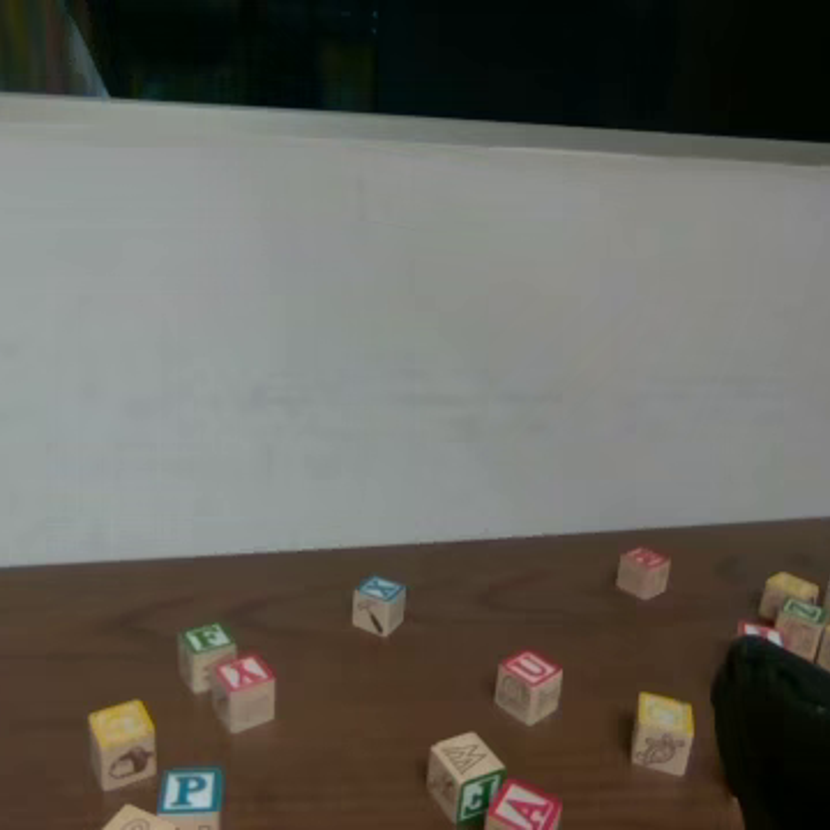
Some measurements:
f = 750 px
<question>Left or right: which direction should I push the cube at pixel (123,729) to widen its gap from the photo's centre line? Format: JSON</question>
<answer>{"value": "left"}</answer>
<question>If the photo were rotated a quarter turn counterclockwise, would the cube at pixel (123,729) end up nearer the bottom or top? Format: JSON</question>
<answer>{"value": "bottom"}</answer>
